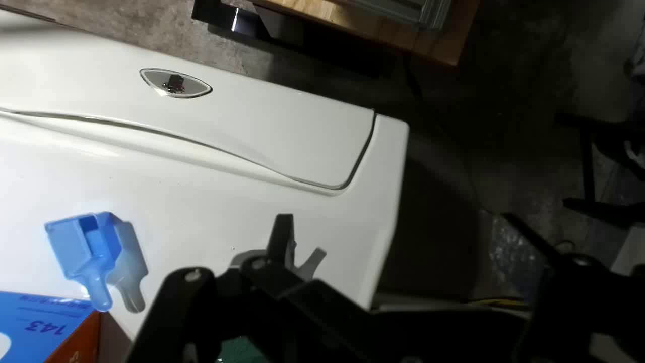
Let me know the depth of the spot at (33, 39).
It's 48.2 centimeters away.
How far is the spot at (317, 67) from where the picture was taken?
It's 138.2 centimeters away.
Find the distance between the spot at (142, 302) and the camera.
It's about 51.3 centimeters away.
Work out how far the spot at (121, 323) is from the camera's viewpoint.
About 51.8 centimeters from the camera.
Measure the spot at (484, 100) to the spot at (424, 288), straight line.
Somewhere around 81.9 centimeters.
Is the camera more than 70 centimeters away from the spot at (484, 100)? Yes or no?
yes
